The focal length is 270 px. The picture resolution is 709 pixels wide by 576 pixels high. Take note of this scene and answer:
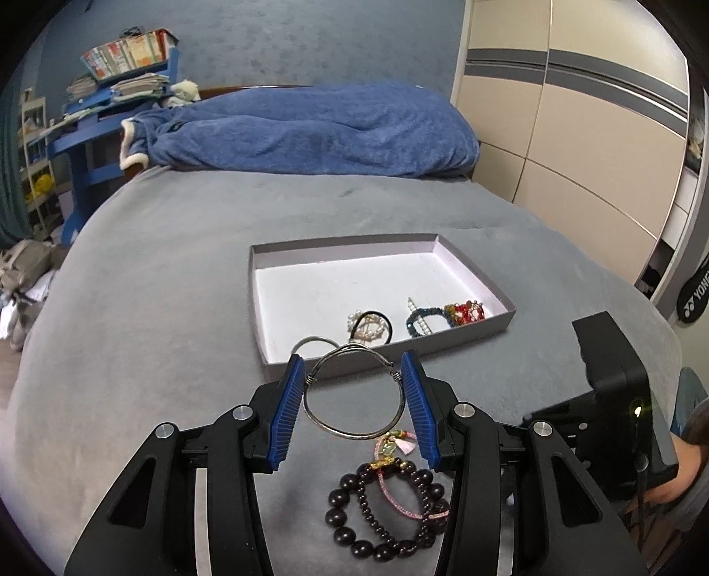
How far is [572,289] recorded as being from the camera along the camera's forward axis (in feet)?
1.41

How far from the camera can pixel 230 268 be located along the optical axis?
0.35 metres

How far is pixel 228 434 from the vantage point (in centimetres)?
6.3

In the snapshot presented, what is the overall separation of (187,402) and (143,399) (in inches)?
1.85

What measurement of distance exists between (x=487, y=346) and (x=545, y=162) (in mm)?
1409

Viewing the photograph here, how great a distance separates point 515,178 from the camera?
131.6 centimetres

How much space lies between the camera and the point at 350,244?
1.245ft

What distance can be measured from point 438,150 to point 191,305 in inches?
37.84

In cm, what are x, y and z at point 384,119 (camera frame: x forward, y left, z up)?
(91.9, -11.7, 68.6)

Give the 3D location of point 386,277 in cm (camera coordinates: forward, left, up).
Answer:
(36.8, -4.3, 2.1)

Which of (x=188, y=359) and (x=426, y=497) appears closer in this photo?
(x=426, y=497)

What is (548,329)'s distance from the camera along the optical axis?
0.32 meters

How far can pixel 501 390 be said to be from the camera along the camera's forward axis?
0.783 ft

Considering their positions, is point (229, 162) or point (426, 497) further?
point (229, 162)

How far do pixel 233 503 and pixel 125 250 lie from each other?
485 millimetres

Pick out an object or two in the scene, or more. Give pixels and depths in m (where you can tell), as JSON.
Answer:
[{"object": "silver wire bangle", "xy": [354, 391]}, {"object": "grey cardboard tray", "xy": [469, 275], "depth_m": 0.373}, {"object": "grey bed", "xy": [155, 288], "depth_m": 0.288}]

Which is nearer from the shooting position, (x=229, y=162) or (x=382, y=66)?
(x=229, y=162)

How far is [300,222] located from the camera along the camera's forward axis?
0.49 m
